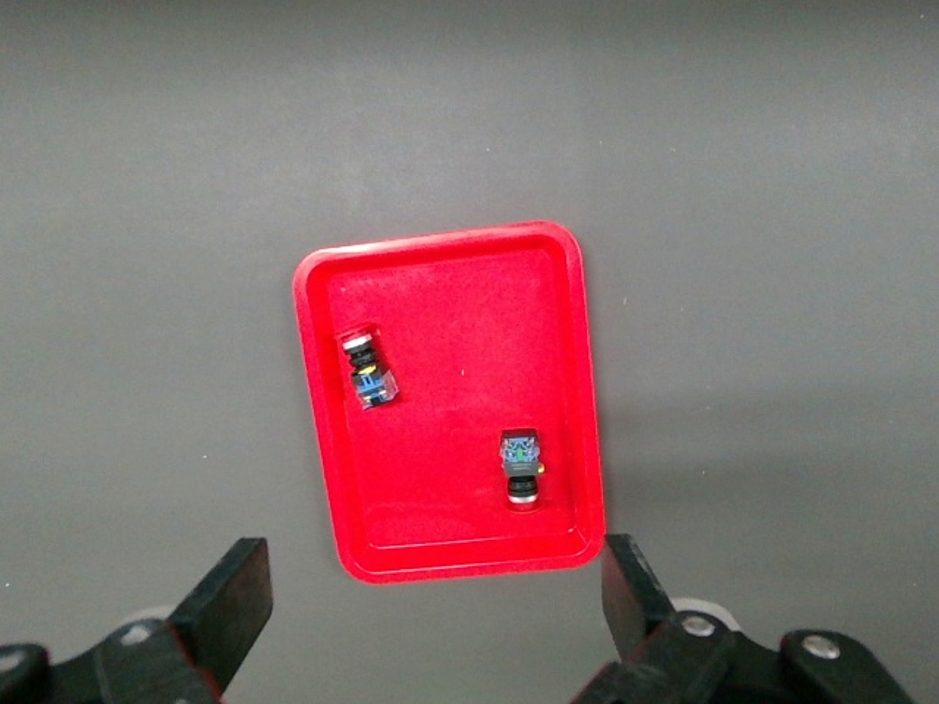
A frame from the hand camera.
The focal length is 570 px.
The TCP must translate sideways to align with the red tray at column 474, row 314, by 1 cm right.
To line the gripper up with the red tray in its own frame, it must move 7 cm up.
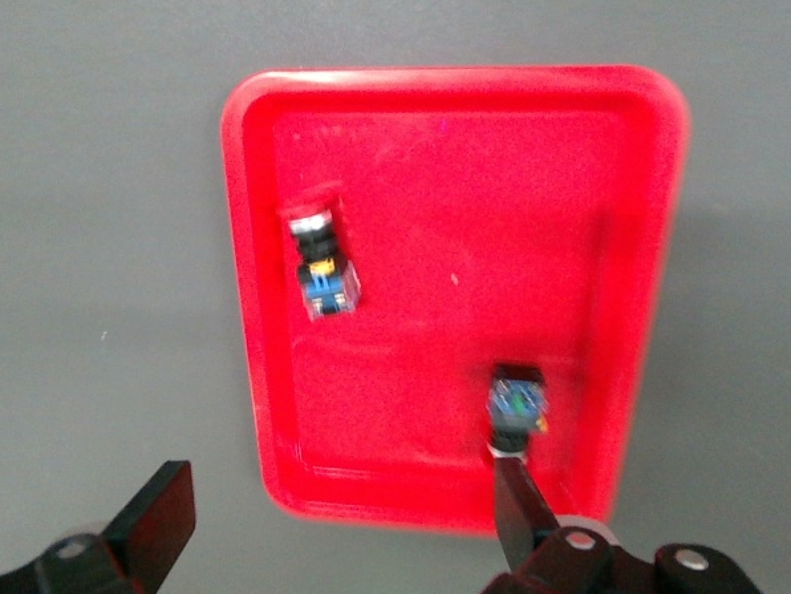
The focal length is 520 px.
The TCP must translate sideways to align with the red tray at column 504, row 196, by 9 cm right.
To line the gripper up with the red tray in its own frame, it must move 11 cm up.
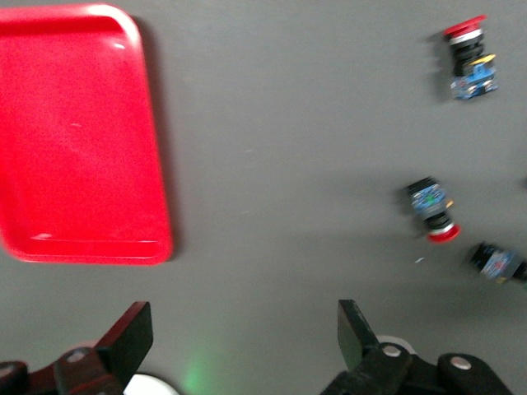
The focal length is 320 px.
The TCP must translate sideways to align with the red tray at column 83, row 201, by 26 cm left.
To line the gripper up with the red tray in its own frame, it must move 4 cm up.
